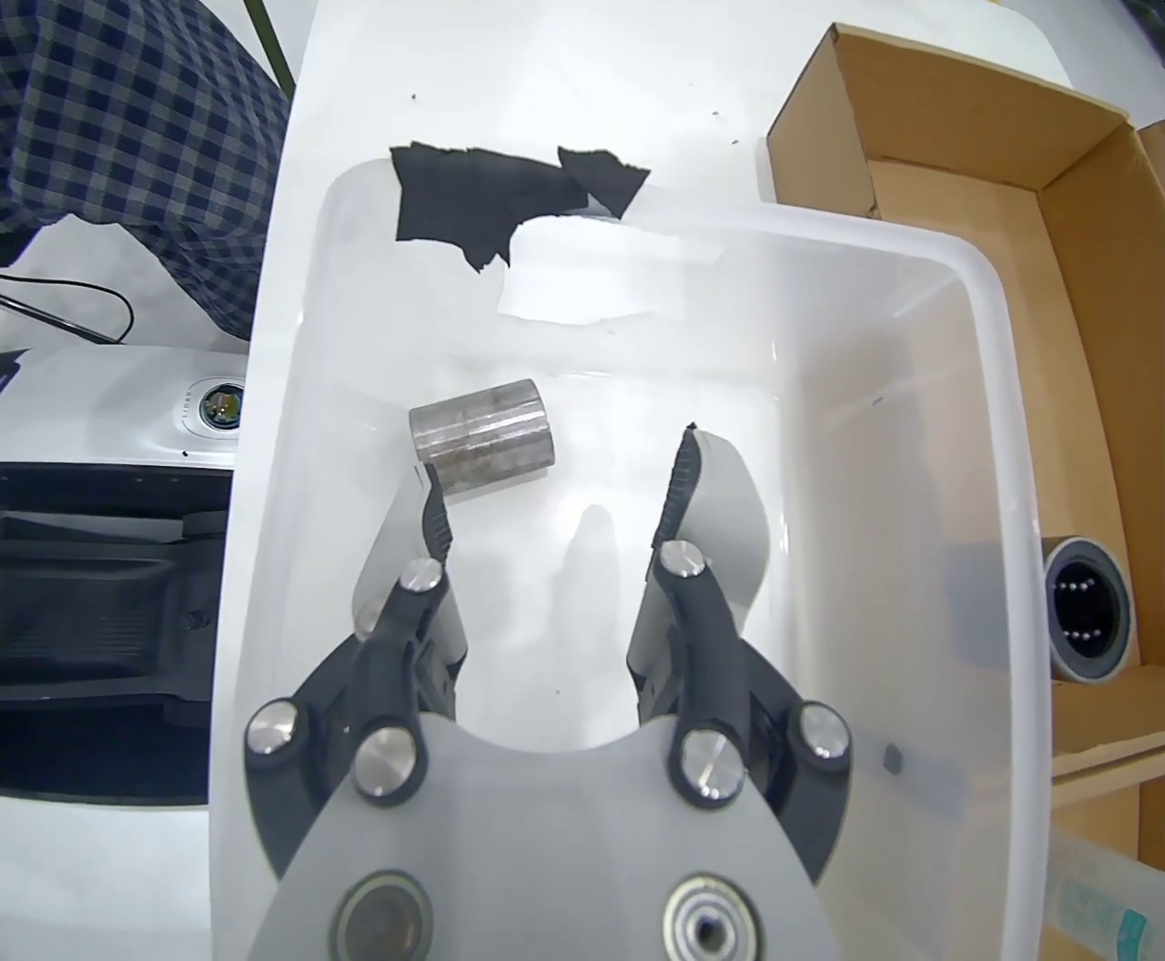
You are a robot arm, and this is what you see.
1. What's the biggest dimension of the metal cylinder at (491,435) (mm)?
About 51 millimetres
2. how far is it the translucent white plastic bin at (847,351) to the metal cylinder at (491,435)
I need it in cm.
About 13.8 centimetres
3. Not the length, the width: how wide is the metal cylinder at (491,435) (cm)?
About 3.6 centimetres
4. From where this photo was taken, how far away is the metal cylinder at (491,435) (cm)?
About 16.9 centimetres
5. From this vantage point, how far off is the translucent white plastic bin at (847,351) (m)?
About 0.156 metres
